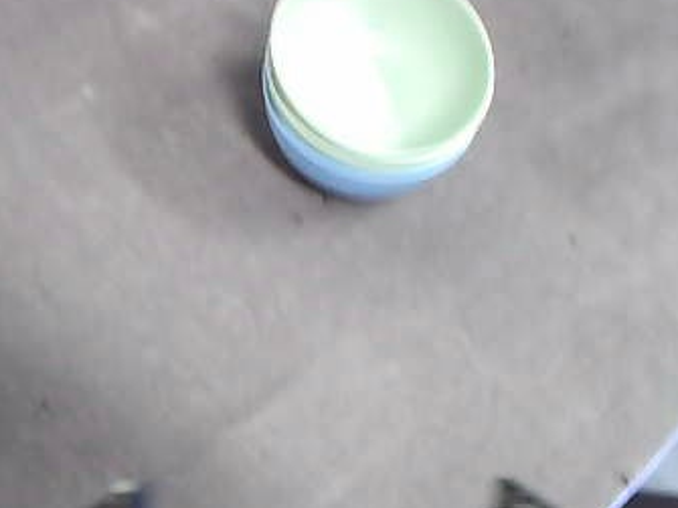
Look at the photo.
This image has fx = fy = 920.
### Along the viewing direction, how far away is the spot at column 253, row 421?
51.1 centimetres

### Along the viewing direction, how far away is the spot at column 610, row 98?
69.6 centimetres

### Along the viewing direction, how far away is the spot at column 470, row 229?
61.0 centimetres

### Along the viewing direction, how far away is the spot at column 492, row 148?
65.0 centimetres

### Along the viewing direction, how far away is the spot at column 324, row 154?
55.5 centimetres

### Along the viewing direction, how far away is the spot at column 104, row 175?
57.8 centimetres

